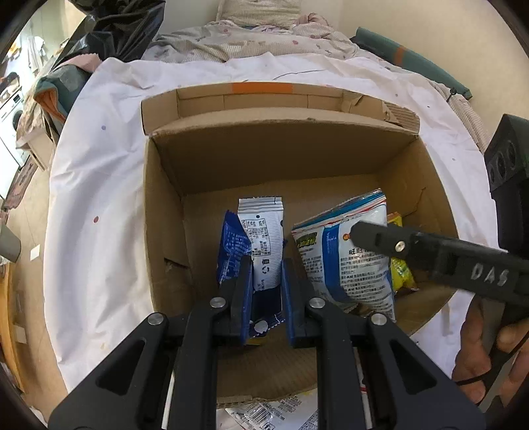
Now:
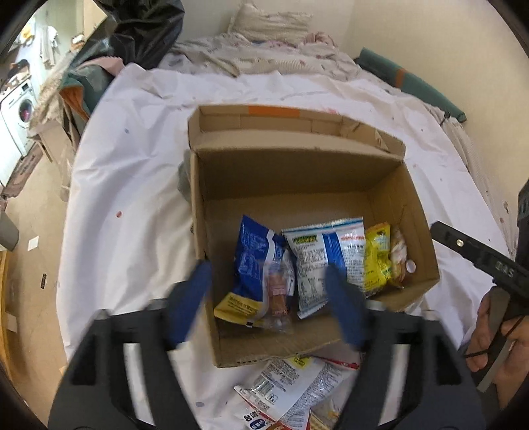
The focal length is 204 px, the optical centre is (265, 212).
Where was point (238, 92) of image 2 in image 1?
[227, 76]
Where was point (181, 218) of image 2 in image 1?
hidden
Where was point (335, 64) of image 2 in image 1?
[331, 43]
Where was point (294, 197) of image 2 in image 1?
[290, 185]
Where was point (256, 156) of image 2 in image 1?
[231, 135]
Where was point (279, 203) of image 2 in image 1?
[272, 193]
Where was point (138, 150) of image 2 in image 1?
[116, 146]
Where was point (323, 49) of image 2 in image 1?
[317, 29]
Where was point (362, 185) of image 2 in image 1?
[371, 166]
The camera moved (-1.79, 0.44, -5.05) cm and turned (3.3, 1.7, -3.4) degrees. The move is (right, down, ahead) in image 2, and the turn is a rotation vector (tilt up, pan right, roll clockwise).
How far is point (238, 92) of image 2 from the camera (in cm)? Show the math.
Match in image 1: (227, 76)
Lens distortion: too large to triangulate
Depth by eye ≈ 57.0 cm
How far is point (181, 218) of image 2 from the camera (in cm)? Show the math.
Match in image 1: hidden, so can't triangulate
Depth by eye ≈ 28.0 cm
